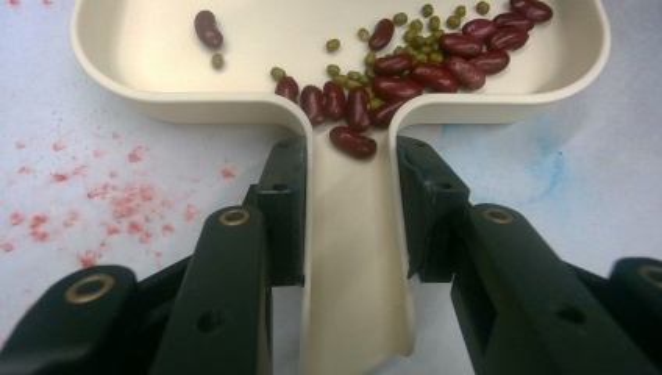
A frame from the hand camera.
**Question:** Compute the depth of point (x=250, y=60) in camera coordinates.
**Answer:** Point (x=250, y=60) sits about 11.6 centimetres away.

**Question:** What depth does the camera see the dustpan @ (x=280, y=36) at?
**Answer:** Somewhere near 12.0 centimetres.

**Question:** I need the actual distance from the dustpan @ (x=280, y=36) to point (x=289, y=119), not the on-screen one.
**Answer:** My estimate is 4.2 centimetres.

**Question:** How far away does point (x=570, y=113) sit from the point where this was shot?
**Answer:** Its depth is about 12.9 centimetres.

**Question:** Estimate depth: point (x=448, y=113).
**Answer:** Around 10.1 centimetres.

